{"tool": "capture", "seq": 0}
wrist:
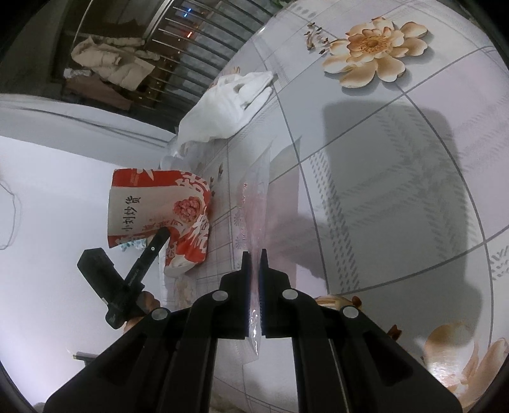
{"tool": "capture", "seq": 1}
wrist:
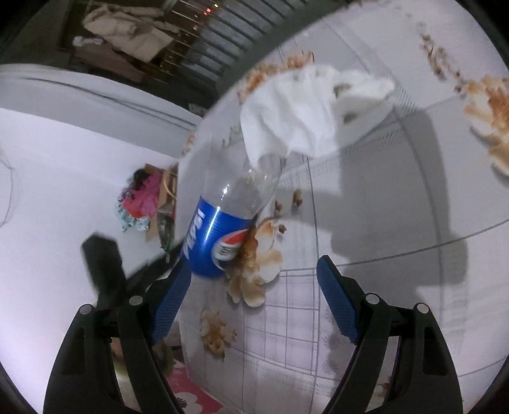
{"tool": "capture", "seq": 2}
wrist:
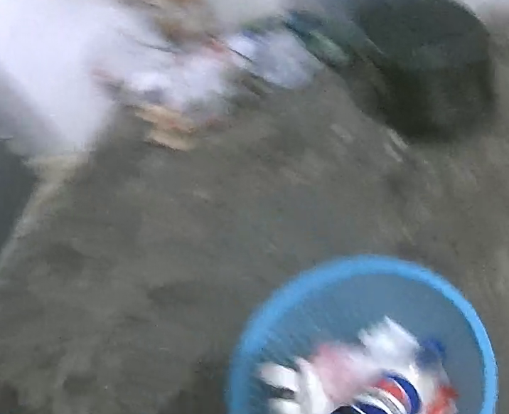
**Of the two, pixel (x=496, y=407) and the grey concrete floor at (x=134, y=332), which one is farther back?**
grey concrete floor at (x=134, y=332)

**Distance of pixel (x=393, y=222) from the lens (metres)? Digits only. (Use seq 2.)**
0.700

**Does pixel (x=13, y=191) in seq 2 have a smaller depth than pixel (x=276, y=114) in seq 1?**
no

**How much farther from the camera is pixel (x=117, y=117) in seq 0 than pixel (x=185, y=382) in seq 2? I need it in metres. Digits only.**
0.353

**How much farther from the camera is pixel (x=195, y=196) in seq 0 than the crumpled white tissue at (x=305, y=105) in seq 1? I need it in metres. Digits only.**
0.070

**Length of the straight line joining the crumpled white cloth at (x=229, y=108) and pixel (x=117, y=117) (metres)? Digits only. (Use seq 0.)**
1.279

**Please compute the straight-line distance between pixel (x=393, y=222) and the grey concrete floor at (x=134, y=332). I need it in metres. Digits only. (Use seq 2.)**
0.490

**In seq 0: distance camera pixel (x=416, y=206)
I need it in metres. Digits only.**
0.074

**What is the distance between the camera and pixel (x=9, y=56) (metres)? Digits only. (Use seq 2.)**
1.031

